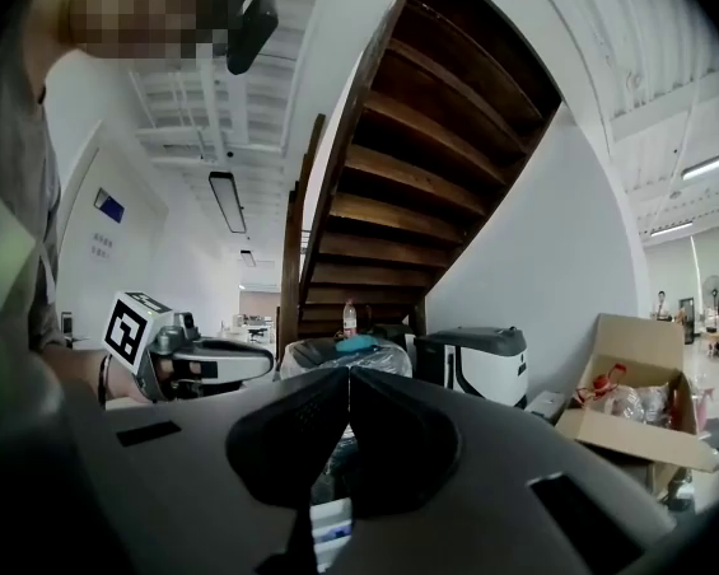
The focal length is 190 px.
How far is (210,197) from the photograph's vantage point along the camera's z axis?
1.87 meters

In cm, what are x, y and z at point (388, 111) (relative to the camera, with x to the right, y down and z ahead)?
(13.7, -76.8, 65.0)

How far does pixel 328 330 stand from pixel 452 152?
5.905ft

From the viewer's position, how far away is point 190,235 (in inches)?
72.52

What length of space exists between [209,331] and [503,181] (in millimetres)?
4271

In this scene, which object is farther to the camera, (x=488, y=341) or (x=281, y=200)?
(x=281, y=200)

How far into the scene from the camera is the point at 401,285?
1.69 meters

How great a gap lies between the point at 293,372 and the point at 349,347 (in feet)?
0.96

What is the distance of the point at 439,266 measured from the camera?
5.300ft

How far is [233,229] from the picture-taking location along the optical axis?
2125 millimetres

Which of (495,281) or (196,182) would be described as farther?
(196,182)

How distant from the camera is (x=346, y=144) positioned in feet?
2.32

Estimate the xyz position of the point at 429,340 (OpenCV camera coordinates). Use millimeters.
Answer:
(462, 352, 1226)

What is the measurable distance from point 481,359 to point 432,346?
13.01 inches

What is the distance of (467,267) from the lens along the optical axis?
4.954ft

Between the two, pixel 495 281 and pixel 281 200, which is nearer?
pixel 495 281

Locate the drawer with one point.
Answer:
(332, 529)

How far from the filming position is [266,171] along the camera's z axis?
1594 millimetres
